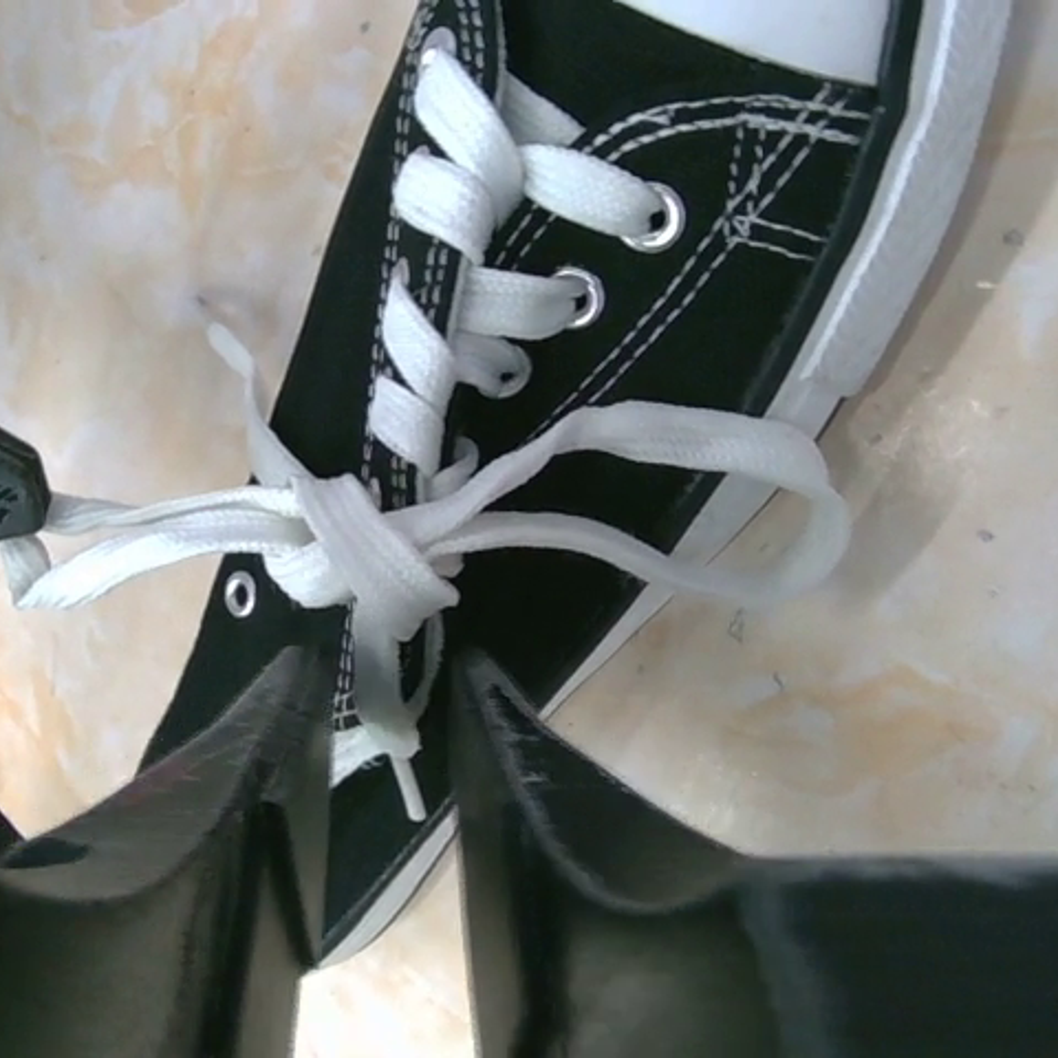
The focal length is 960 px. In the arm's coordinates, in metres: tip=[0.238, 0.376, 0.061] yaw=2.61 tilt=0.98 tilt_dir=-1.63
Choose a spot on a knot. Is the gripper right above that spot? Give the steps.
Knot: at (360, 563)
Where the gripper would land: (384, 666)
Offset right in the picture ≈ 0.005 m, ignoring height (the point only appears left of the landing spot because of the viewpoint)
Offset up in the picture ≈ 0.017 m
Picture right, in the arm's axes = (cos(yaw), sin(yaw)) = (cos(2.61), sin(2.61)) = (-0.862, 0.507)
Picture up, in the arm's axes = (-sin(yaw), cos(yaw)) = (-0.507, -0.862)
Move = offset right * picture right + offset up * picture up = 0.005 * (-0.862, 0.507) + 0.017 * (-0.507, -0.862) = (-0.013, -0.012) m
Goal = tip + move = (0.238, 0.376) + (-0.013, -0.012) = (0.225, 0.364) m
Distance to move = sqrt((-0.013)^2 + (-0.012)^2) = 0.018 m
Lined up (within 0.02 m)? 0.018 < 0.02, so yes
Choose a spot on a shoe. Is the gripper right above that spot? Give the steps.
Shoe: at (660, 175)
Where the gripper would land: (384, 666)
Offset right in the picture ≈ 0.040 m
Offset up in the picture ≈ 0.070 m
Picture right, in the arm's axes = (cos(yaw), sin(yaw)) = (cos(2.61), sin(2.61)) = (-0.862, 0.507)
Picture up, in the arm's axes = (-sin(yaw), cos(yaw)) = (-0.507, -0.862)
Move = offset right * picture right + offset up * picture up = 0.040 * (-0.862, 0.507) + 0.070 * (-0.507, -0.862) = (-0.070, -0.040) m
Goal = tip + move = (0.238, 0.376) + (-0.070, -0.040) = (0.168, 0.336) m
Distance to move = sqrt((-0.070)^2 + (-0.040)^2) = 0.081 m
Lined up (within 0.02 m)? 0.081 >= 0.02, so no
